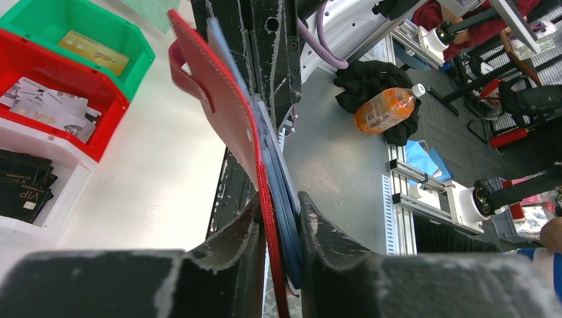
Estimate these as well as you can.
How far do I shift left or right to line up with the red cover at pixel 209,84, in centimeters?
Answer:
That's 3.3 cm to the left.
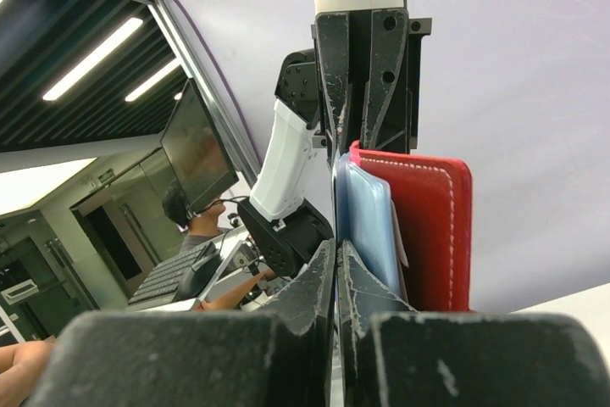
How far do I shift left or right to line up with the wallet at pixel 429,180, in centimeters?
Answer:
That's 3.0 cm to the right.
